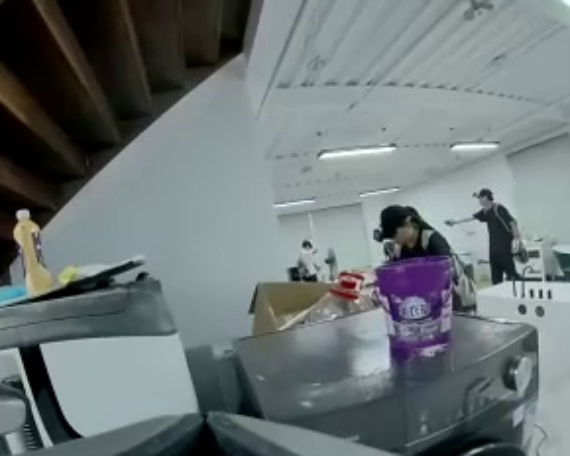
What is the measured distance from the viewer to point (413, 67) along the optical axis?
2.826 m

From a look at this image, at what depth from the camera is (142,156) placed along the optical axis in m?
1.653

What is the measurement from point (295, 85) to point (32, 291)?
9.161 feet

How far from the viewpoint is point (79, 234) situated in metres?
1.464

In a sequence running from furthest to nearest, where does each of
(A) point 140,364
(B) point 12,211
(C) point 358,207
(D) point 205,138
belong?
(C) point 358,207 → (D) point 205,138 → (B) point 12,211 → (A) point 140,364

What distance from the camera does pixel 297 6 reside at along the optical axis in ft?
4.954

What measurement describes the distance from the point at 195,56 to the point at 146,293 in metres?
1.672

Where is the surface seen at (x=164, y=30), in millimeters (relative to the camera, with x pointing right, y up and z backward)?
(-517, 966, -1242)

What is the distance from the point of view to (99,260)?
58.34 inches

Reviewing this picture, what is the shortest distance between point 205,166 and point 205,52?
2.350ft

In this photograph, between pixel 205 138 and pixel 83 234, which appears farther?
pixel 205 138

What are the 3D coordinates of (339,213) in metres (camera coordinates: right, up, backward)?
(1.118, 0.309, -6.372)

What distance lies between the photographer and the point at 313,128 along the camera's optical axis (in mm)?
3838

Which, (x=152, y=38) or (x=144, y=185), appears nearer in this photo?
(x=152, y=38)

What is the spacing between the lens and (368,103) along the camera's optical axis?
3.233 meters

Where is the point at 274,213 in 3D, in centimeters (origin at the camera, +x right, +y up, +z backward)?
(-6.6, 9.4, -191.7)

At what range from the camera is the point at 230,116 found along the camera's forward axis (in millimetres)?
1900

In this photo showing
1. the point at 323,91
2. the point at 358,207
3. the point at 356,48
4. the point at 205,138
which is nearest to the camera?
the point at 205,138

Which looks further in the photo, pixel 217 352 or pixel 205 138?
pixel 205 138

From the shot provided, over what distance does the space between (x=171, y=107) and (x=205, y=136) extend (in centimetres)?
28.7

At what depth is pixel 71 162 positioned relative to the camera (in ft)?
4.324

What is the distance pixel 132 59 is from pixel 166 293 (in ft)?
4.069

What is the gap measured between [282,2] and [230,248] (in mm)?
1394
